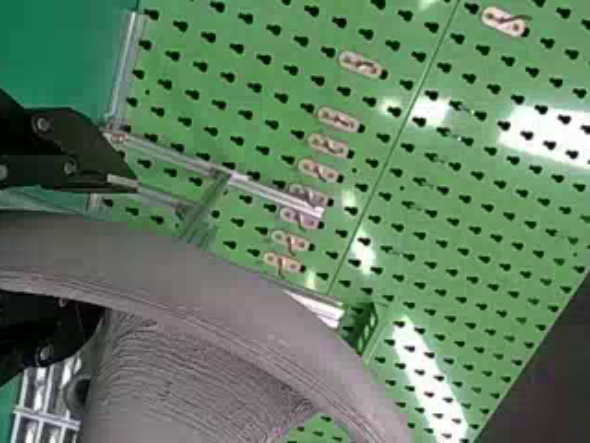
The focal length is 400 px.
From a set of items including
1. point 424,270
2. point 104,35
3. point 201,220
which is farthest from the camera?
point 424,270

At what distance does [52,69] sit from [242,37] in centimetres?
30.5

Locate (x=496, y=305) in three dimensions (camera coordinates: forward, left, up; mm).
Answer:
(851, -436, -181)

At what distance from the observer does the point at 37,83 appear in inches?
19.13

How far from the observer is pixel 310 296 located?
36.3 centimetres

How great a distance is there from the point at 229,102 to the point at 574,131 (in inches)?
25.24

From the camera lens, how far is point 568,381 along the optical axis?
101.8 cm

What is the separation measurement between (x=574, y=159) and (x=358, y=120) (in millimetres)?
424

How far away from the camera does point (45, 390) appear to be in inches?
28.21

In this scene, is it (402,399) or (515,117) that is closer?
(515,117)

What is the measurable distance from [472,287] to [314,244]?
35.1 centimetres

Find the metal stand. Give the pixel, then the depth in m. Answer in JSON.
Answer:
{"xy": [262, 189], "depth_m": 0.745}

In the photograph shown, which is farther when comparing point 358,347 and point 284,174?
point 358,347

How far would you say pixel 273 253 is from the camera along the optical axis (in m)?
0.807

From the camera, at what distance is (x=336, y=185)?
2.509 feet

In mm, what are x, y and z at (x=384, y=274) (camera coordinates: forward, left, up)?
(825, -186, -109)

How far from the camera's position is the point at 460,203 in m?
0.779

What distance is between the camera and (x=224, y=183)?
2.121 feet
